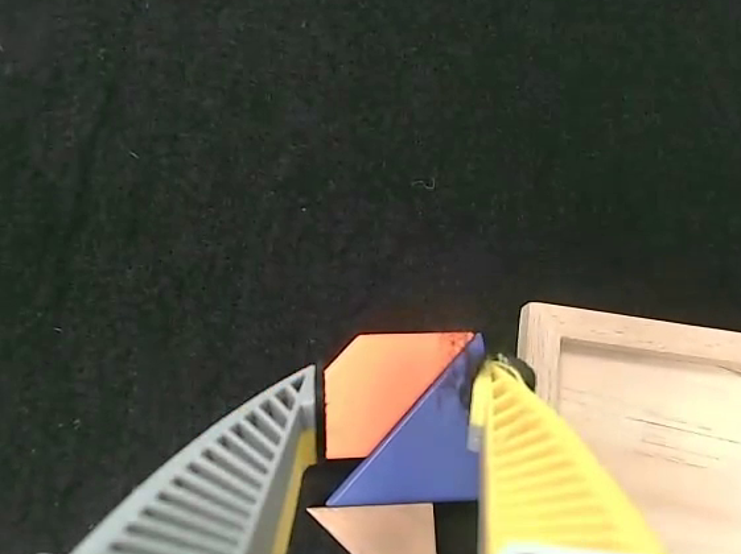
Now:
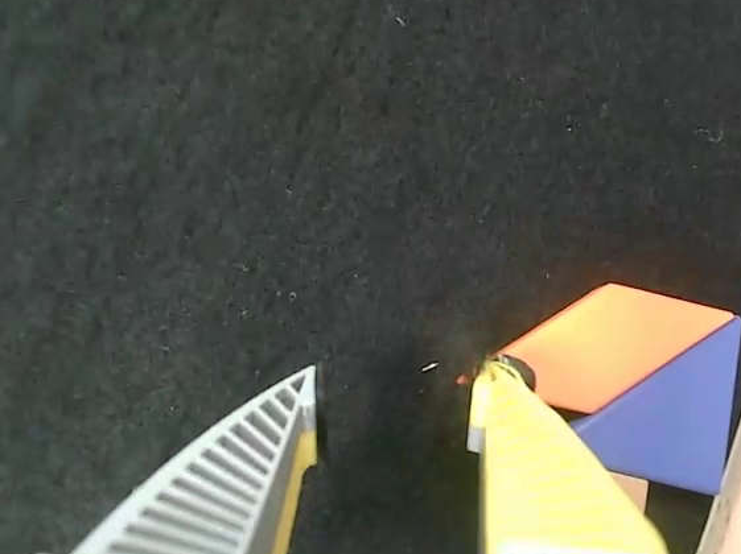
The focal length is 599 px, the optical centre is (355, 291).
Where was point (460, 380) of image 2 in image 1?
hidden
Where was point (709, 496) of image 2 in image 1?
hidden
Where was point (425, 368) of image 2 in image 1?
hidden
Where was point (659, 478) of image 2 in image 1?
[441, 497]
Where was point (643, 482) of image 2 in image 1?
[429, 505]
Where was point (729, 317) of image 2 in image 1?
[470, 336]
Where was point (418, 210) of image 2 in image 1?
[181, 314]
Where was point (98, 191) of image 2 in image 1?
out of view
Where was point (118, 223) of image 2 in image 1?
out of view
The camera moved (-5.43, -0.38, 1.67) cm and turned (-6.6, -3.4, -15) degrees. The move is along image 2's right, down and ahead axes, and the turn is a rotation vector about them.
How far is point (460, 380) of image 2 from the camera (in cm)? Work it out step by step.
Match in image 1: hidden, so can't triangulate
Estimated depth ≈ 15.4 cm
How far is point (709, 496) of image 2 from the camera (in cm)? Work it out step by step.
Match in image 1: hidden, so can't triangulate
Estimated depth ≈ 15.4 cm
